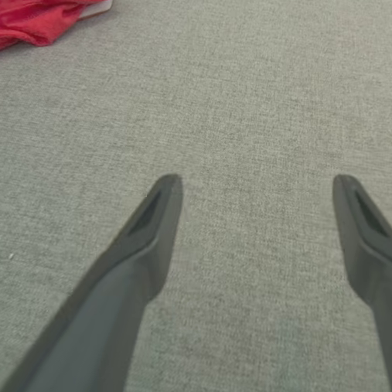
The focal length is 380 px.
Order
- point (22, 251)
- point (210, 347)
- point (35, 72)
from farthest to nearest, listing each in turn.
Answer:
1. point (35, 72)
2. point (22, 251)
3. point (210, 347)

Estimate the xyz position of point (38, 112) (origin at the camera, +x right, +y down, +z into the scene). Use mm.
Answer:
(-82, -44, 205)

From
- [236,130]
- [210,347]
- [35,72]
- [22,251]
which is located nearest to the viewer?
[210,347]

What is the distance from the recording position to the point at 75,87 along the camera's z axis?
0.22m

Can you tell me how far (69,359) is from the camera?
65 millimetres

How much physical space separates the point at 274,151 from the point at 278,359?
0.314ft

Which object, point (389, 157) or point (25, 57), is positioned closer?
point (389, 157)

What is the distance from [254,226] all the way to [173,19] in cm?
17.4

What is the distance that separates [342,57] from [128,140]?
0.15 m

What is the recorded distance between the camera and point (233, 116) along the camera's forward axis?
202 mm

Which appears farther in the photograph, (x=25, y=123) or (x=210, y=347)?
(x=25, y=123)

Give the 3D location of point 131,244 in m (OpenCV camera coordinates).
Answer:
(-0.014, 0.010, 0.084)

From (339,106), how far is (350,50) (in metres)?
0.06

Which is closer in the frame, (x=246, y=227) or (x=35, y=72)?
(x=246, y=227)

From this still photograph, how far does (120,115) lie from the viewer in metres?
0.20

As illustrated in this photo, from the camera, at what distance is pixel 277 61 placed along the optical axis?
0.23 meters

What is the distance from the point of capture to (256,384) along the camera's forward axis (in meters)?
0.14

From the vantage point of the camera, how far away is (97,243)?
16.5 centimetres

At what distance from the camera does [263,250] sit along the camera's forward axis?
16.0 cm

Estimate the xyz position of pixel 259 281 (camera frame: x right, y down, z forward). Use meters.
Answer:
(0.026, 0.034, 0.154)

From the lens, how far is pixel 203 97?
0.21m

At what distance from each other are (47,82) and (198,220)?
124 mm

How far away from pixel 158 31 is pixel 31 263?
17.1cm
